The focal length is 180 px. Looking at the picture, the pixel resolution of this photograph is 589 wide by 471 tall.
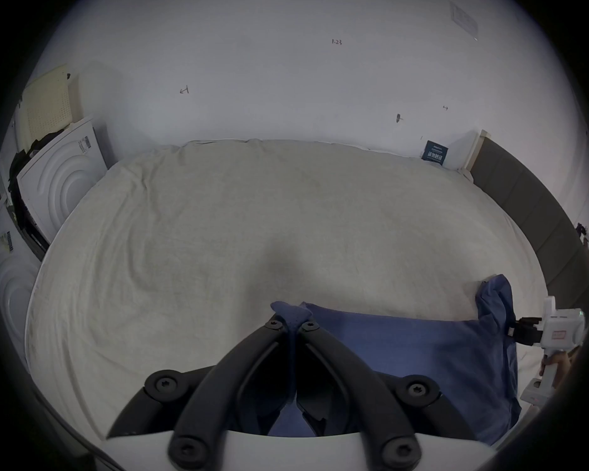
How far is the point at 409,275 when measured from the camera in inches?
10.68

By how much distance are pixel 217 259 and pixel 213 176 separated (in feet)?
0.930

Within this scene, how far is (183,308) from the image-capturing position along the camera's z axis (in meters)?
0.211

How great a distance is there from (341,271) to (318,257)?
0.146 ft

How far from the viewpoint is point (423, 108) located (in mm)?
568

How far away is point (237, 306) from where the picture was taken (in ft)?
0.738

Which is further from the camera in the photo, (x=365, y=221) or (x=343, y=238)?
(x=365, y=221)

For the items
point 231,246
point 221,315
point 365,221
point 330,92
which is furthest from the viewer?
point 330,92

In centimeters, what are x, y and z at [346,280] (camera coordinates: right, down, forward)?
(8.0, 7.0, 26.2)

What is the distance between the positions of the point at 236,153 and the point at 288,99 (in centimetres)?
34.0

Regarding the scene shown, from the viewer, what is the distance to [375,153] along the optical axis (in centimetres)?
67.5

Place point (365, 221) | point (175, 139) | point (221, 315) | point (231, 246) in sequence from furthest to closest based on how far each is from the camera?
point (175, 139), point (365, 221), point (231, 246), point (221, 315)

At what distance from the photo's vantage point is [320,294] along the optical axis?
24.5cm

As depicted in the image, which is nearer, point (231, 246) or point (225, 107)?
point (231, 246)

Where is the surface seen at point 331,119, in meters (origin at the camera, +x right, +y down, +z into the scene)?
(0.163, -0.510, 0.670)

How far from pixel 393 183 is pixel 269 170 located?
0.382m

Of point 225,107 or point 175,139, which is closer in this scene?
point 225,107

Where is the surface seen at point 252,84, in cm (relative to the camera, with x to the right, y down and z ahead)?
(-17.3, -62.0, 55.0)

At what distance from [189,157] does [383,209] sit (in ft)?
2.137

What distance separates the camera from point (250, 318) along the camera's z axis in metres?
0.215

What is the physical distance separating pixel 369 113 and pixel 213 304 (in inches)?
34.94

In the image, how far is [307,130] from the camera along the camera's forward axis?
0.707 meters

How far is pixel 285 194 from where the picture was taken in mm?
400
